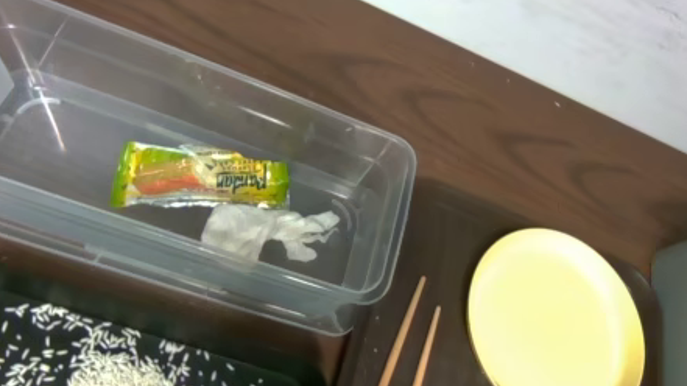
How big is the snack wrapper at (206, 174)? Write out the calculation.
Real span ≈ 13.1 cm
Edges: (117, 174), (287, 175)
Apparent span = √((287 - 117)² + (175 - 174)²) = 170 px
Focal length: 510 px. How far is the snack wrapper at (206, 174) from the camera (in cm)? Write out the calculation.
Depth = focal length × real span / apparent span = 510 × 13.1 / 170 = 39.3 cm
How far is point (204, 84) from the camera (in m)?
0.370
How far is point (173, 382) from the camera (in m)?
0.364
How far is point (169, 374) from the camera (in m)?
0.365
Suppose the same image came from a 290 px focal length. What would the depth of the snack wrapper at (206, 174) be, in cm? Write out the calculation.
Depth = focal length × real span / apparent span = 290 × 13.1 / 170 = 22.3 cm
